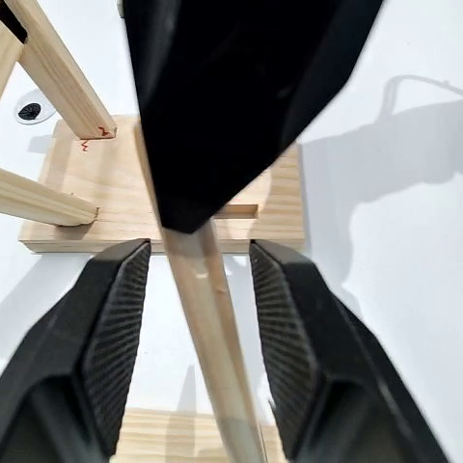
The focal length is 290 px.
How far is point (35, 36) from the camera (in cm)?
20.5
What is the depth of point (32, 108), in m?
0.371
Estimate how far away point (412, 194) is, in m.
0.253
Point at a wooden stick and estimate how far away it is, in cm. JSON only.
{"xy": [195, 258], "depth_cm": 9.4}
